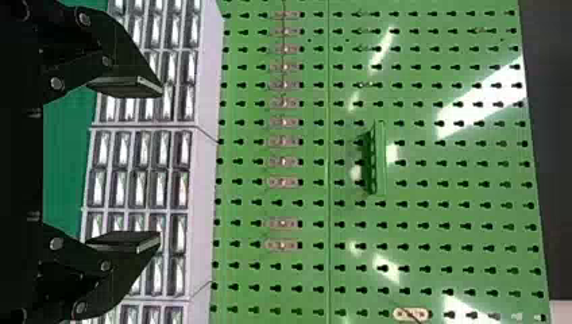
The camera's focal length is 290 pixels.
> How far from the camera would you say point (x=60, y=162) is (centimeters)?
52.0 cm
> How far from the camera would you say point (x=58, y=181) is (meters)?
0.516 m
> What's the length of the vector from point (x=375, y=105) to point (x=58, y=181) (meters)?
0.691 m
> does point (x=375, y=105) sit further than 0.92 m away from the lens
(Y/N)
N
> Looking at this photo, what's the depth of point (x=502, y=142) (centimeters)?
71.1 cm
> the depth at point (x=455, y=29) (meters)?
0.752 m
